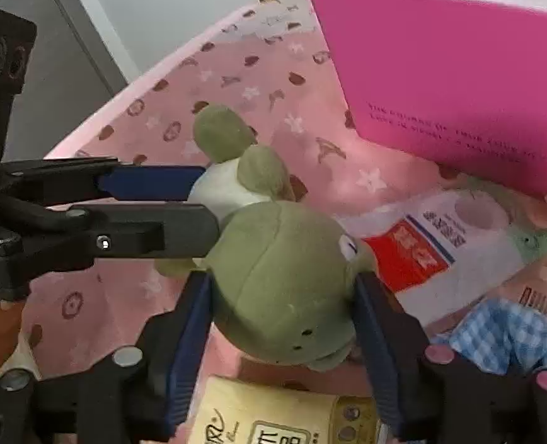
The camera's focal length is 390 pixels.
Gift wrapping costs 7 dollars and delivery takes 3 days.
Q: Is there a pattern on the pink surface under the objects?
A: Yes, the pink surface has a pattern that includes stars.
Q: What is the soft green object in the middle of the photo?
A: A plush toy
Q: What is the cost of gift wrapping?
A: Gift wrapping costs 7 dollars.
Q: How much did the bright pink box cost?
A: The photo can't tell me what the pink box cost.
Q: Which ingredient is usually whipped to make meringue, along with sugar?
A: Egg whites
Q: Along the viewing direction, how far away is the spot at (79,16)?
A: Approximately 1088 millimetres
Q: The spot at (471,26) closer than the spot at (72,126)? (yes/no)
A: Yes
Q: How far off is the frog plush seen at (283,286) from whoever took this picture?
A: Approximately 105 millimetres
